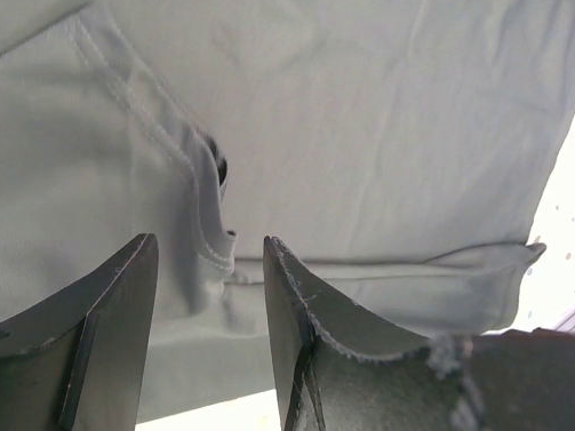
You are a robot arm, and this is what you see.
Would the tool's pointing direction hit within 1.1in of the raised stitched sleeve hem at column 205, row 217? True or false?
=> False
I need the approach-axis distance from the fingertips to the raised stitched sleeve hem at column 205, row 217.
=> 5.4cm
